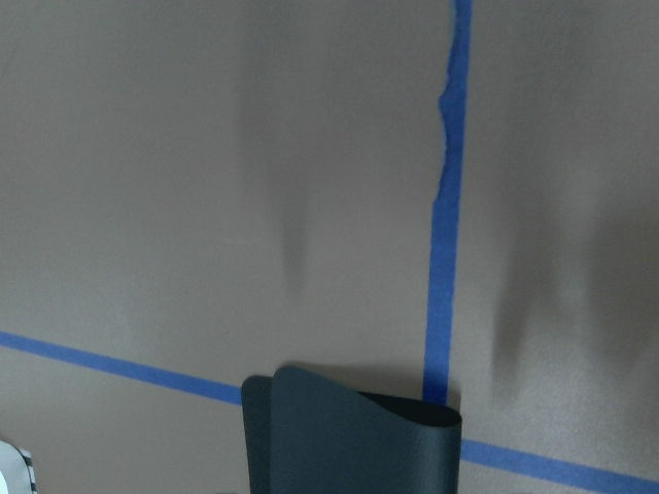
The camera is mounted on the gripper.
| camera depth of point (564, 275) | 170 millimetres |
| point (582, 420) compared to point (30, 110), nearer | point (582, 420) |
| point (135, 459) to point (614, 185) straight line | 286 millimetres |
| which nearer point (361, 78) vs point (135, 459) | point (361, 78) |
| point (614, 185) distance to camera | 159 millimetres |
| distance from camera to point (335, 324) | 211 millimetres |
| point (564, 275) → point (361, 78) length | 106 millimetres |
